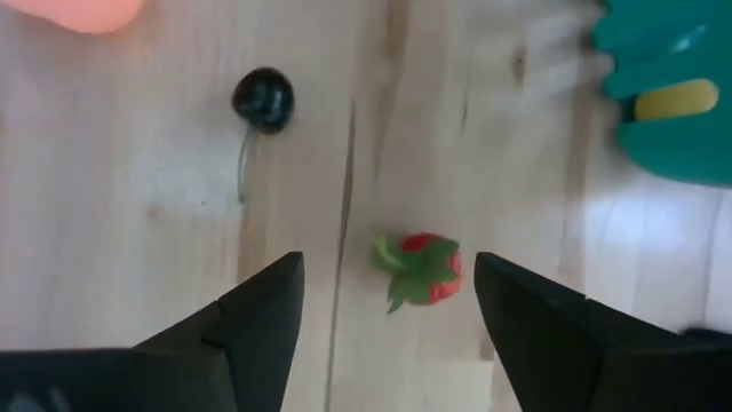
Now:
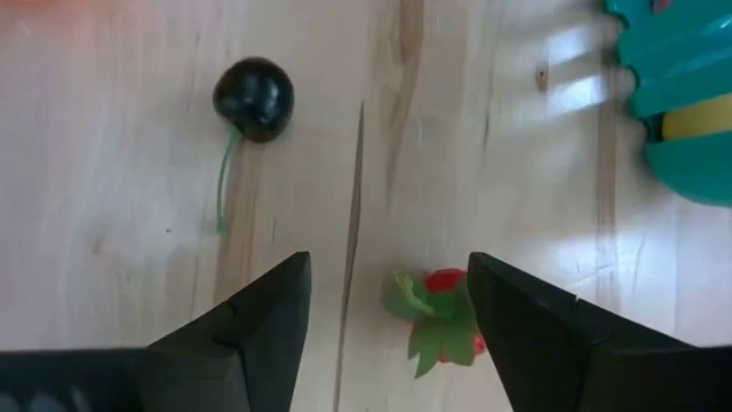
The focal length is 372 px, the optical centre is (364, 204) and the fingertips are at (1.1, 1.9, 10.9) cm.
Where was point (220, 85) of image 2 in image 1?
[236, 92]
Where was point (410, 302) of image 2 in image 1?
[387, 259]
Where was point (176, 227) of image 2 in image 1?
[209, 200]
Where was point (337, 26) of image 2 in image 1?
[333, 31]
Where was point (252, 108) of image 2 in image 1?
[261, 110]
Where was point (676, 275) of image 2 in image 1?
[641, 239]
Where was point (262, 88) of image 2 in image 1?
[269, 94]
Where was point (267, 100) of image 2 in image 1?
[273, 103]
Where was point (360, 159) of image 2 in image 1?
[352, 146]
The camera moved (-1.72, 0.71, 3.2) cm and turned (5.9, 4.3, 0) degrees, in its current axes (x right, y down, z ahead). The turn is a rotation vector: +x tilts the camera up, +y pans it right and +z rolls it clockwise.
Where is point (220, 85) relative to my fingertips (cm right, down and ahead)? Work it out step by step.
In image 1: (236, 92)
Lens distortion: small
Corrected for the turn = (236, 92) rotated by (-5.9, -4.3, 0) degrees = (208, 130)
Parallax in y = 130 − 85 = 45 px
Pixels from centre = 130 − 204 = -74 px
Depth = (focal length × move down − pixels from centre × move ahead) / parallax = (372 × 0.71 − (-74) × 3.2) / 45 = (264.12 − (-236.8)) / 45 = 500.92 / 45 = 11.1 cm
Right of the camera = (x − centre x) × depth / focal length = (220 − 364) × 11.1 / 372 = -4.3 cm
Down from the camera = (y − centre y) × depth / focal length = (85 − 204) × 11.1 / 372 = -3.6 cm
From the fingertips = (right, down, depth) − fingertips = (-4.3, -3.6, 11.1) − (1.1, 1.9, 10.9) = (-5.4, -5.5, 0.2) cm
Between the fingers? no
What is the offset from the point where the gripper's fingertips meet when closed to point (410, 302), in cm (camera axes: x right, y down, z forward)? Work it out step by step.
In image 1: (387, 259)
Lens distortion: small
Corrected for the turn = (387, 259) rotated by (-5.9, -4.3, 0) degrees = (359, 299)
Parallax in x = 359 − 410 = -51 px
Pixels from centre = 359 − 364 = -5 px
Depth = (focal length × move right − pixels from centre × move ahead) / parallax = (372 × (-1.72) − (-5) × 3.2) / (-51) = (-639.84 − (-16)) / (-51) = -623.84 / (-51) = 12.2 cm
Right of the camera = (x − centre x) × depth / focal length = (410 − 364) × 12.2 / 372 = 1.5 cm
Down from the camera = (y − centre y) × depth / focal length = (302 − 204) × 12.2 / 372 = 3.2 cm
From the fingertips = (right, down, depth) − fingertips = (1.5, 3.2, 12.2) − (1.1, 1.9, 10.9) = (0.4, 1.3, 1.3) cm
Between the fingers? maybe
